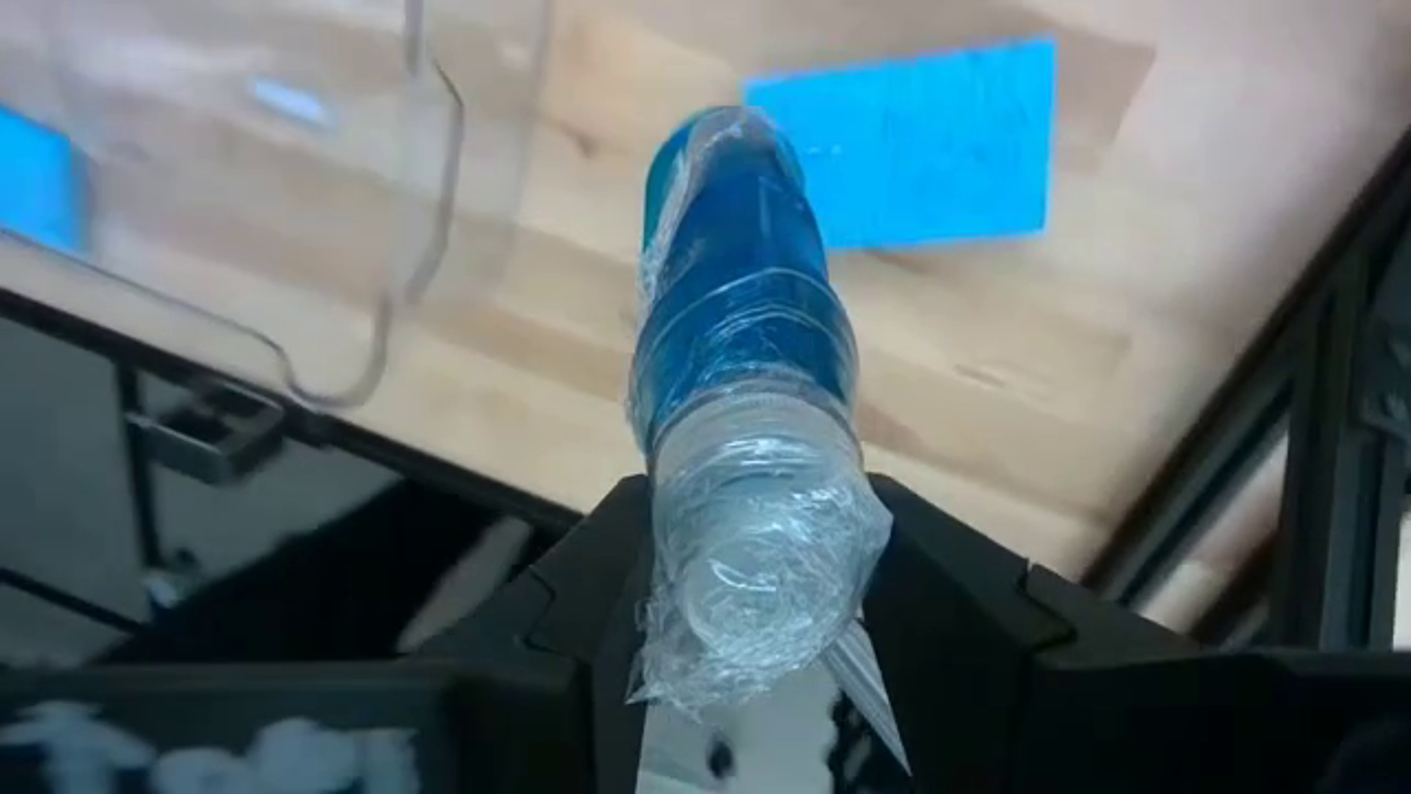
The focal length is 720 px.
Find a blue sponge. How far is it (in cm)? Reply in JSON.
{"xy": [918, 133], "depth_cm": 25.2}
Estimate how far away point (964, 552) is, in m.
0.08
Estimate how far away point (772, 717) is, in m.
0.42
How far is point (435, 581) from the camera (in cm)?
41.1
